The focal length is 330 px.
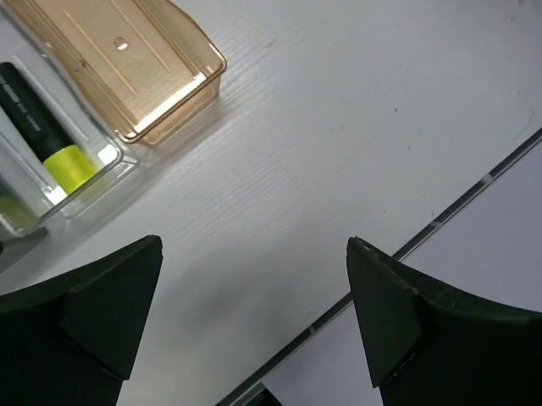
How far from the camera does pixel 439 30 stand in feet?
0.956

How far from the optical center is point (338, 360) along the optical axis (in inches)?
11.56

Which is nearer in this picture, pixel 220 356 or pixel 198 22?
pixel 198 22

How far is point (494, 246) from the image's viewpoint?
310 mm

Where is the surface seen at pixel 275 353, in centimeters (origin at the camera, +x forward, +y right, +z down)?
(28.9, 1.0, 12.9)

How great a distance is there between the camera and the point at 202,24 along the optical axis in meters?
0.262

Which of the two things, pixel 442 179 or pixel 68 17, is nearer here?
pixel 68 17

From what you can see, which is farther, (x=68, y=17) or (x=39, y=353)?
(x=68, y=17)

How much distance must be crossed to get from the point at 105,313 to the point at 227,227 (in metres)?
0.177

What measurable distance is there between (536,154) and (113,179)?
38.0 centimetres

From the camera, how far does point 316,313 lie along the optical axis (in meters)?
0.292

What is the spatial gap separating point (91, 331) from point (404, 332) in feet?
0.280

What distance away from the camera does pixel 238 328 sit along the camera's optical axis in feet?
0.926

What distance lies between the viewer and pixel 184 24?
20.6cm

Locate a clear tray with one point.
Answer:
(78, 128)

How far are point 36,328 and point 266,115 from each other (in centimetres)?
23.3

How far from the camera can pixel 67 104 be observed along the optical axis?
251mm

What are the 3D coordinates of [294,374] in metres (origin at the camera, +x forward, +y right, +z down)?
(0.288, 0.026, 0.147)
